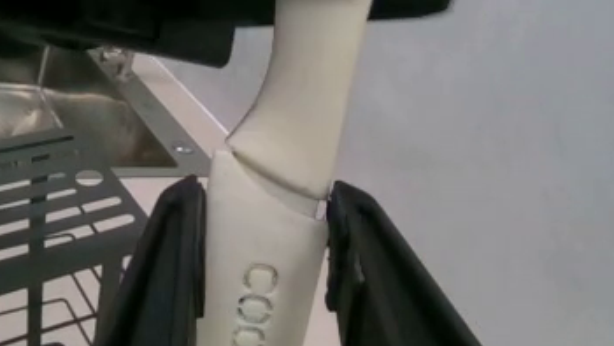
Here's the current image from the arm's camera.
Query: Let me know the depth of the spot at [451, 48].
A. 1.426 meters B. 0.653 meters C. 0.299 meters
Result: B
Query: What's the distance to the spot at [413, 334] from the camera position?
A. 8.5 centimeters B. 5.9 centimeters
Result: A
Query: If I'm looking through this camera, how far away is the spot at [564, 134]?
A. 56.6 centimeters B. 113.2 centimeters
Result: A
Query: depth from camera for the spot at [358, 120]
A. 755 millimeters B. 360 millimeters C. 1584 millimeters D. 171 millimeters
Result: A
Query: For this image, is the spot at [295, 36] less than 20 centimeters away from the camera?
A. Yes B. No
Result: A
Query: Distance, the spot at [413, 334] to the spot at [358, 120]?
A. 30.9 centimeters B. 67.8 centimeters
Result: B
